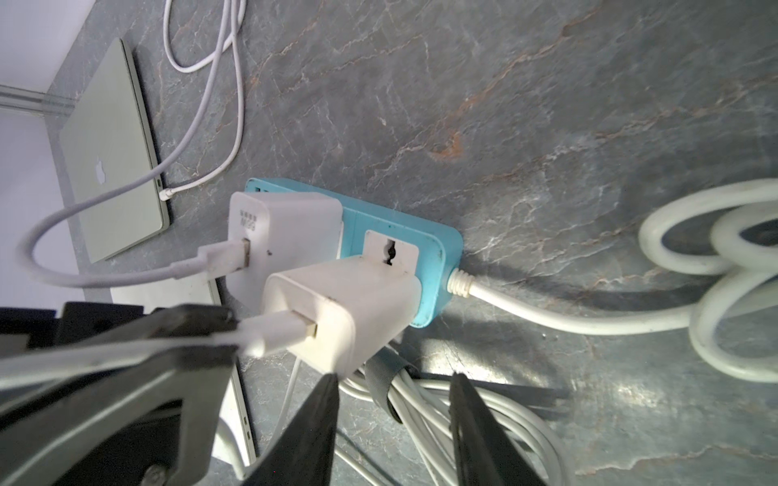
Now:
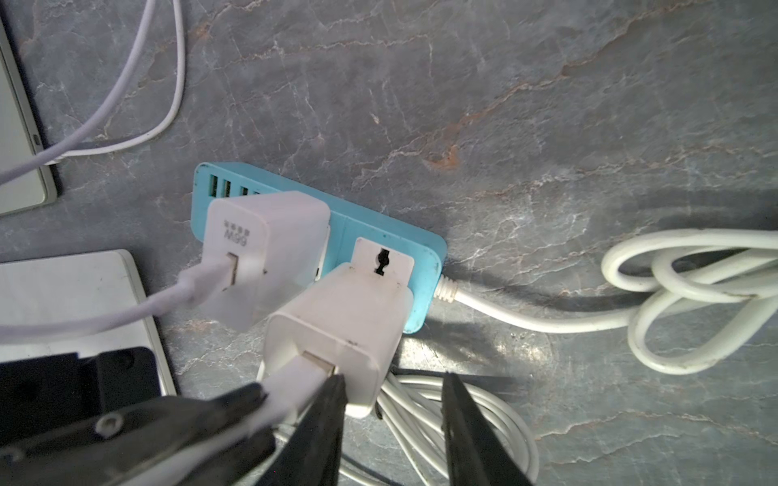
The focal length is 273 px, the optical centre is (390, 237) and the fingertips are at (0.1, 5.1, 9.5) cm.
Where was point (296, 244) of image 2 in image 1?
[303, 232]
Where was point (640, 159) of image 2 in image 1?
[679, 109]
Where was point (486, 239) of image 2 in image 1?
[500, 226]
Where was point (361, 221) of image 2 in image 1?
[369, 214]
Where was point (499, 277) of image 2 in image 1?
[518, 268]
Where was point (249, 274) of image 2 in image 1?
[257, 255]
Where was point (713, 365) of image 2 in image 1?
out of view
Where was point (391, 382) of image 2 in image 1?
[404, 379]
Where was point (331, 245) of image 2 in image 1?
[345, 240]
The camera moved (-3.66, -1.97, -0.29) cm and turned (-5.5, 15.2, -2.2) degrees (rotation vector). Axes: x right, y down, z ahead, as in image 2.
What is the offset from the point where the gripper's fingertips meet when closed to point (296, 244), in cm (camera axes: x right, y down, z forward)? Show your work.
In image 1: (303, 232)
Lens distortion: small
Without the rotation = (303, 232) rotated by (5.5, -15.2, 2.2) degrees = (213, 198)
Parallax in x = 213 - 296 = -83 px
Pixels from centre = 213 - 390 = -177 px
Depth = (focal length * move right - pixels from centre * move ahead) / parallax = (273 * (-3.66) - (-177) * (-0.29)) / (-83) = (-999.18 - 51.33) / (-83) = -1050.51 / (-83) = 12.7 cm
Right of the camera = (x - centre x) * depth / focal length = (296 - 390) * 12.7 / 273 = -4.4 cm
Down from the camera = (y - centre y) * depth / focal length = (244 - 237) * 12.7 / 273 = 0.3 cm
Offset = (right, down, depth) - fingertips = (-4.4, 0.3, 12.7) - (0.1, 5.1, 9.5) = (-4.5, -4.8, 3.2) cm
Would the fingertips close on that exact spot? no
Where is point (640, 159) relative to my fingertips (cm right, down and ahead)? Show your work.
In image 1: (679, 109)
Lens distortion: small
Without the rotation = (679, 109) rotated by (5.5, -15.2, 2.2) degrees = (569, 114)
Parallax in x = 569 - 640 = -71 px
Pixels from centre = 569 - 390 = 179 px
Depth = (focal length * move right - pixels from centre * move ahead) / parallax = (273 * (-3.66) - 179 * (-0.29)) / (-71) = (-999.18 - (-51.91)) / (-71) = -947.27 / (-71) = 13.3 cm
Right of the camera: about 12.2 cm
Down from the camera: about -3.5 cm
Offset = (right, down, depth) - fingertips = (12.2, -3.5, 13.3) - (0.1, 5.1, 9.5) = (12.1, -8.6, 3.8) cm
Would the fingertips close on that exact spot? no
